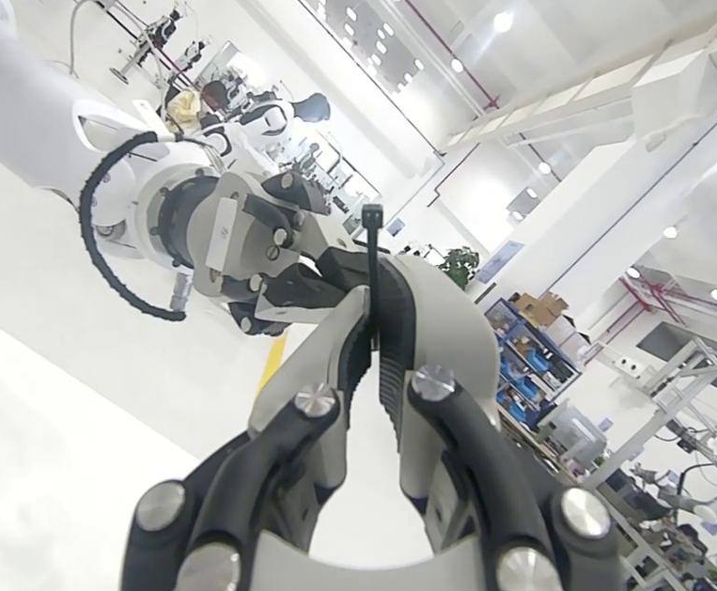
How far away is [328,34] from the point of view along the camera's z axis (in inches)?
394.89

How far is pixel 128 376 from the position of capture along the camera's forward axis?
1798mm

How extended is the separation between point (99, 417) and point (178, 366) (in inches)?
63.69

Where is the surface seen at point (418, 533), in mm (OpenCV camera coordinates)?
(361, 1402, 2499)

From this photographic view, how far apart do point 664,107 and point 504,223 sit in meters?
5.379

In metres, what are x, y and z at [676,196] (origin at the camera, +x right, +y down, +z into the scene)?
(4.401, -1.370, 5.590)

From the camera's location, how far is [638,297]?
1013.6 centimetres

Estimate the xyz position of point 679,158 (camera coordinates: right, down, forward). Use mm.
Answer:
(4396, -1878, 5505)

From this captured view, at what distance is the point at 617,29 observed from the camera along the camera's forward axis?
729.5 centimetres

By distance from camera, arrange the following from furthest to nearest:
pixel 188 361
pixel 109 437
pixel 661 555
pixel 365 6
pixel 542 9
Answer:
pixel 365 6, pixel 542 9, pixel 661 555, pixel 188 361, pixel 109 437

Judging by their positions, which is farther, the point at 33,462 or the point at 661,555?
the point at 661,555

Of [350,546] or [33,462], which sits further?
[350,546]

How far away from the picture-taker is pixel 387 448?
10.384 ft

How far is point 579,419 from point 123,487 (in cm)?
436.5

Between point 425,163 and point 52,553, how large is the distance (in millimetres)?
11242

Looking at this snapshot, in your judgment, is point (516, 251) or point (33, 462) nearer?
point (33, 462)

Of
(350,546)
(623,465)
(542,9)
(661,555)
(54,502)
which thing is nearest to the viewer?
(54,502)

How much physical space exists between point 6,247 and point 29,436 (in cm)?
179.7

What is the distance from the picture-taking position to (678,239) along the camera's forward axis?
30.636 feet

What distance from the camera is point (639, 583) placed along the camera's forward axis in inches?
122.71

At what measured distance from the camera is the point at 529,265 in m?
5.642

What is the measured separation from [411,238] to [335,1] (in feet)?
20.070

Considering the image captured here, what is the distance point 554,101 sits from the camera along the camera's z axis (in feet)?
27.959
